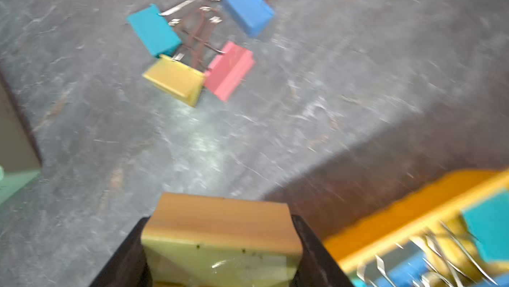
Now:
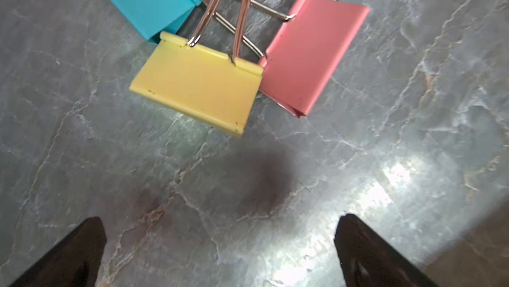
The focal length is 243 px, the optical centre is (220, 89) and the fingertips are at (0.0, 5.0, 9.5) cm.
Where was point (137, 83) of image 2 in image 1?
[146, 73]
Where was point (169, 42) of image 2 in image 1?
[163, 58]
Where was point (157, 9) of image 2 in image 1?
[160, 44]
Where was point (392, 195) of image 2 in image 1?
[267, 147]
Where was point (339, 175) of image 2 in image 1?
[240, 134]
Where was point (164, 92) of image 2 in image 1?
[157, 78]
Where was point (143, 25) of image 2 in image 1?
[152, 50]
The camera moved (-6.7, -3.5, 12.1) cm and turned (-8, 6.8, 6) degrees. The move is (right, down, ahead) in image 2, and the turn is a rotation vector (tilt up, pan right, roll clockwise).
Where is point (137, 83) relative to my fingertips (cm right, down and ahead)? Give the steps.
Same point in image 1: (146, 73)
Lens distortion: small
Corrected for the turn = (146, 73) rotated by (8, -6.8, -6) degrees = (108, 47)
Shift in y = 47 - 83 = -36 px
Pixels from centre = 47 - 89 = -42 px
Depth = (focal length * move down - pixels from centre * move ahead) / shift = (243 * (-3.5) - (-42) * 12.1) / (-36) = (-850.5 - (-508.2)) / (-36) = -342.3 / (-36) = 9.5 cm
Right of the camera = (x - centre x) * depth / focal length = (137 - 220) * 9.5 / 243 = -3.2 cm
Down from the camera = (y - centre y) * depth / focal length = (83 - 89) * 9.5 / 243 = -0.2 cm
From the fingertips = (right, down, depth) - fingertips = (-3.2, -0.2, 9.5) - (0.0, 5.0, 9.5) = (-3.2, -5.2, 0.0) cm
Would closing now pinch that exact spot? no
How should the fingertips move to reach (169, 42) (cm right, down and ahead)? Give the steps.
Same point in image 1: (163, 58)
Lens distortion: small
Corrected for the turn = (163, 58) rotated by (8, -6.8, -6) degrees = (125, 29)
Shift in x = 125 - 169 = -44 px
Pixels from centre = 125 - 220 = -95 px
Depth = (focal length * move right - pixels from centre * move ahead) / shift = (243 * (-6.7) - (-95) * 12.1) / (-44) = (-1628.1 - (-1149.5)) / (-44) = -478.6 / (-44) = 10.9 cm
Right of the camera: about -2.3 cm
Down from the camera: about -1.9 cm
From the fingertips = (right, down, depth) - fingertips = (-2.3, -1.9, 10.9) - (0.0, 5.0, 9.5) = (-2.3, -6.9, 1.4) cm
Would closing now pinch that exact spot? no
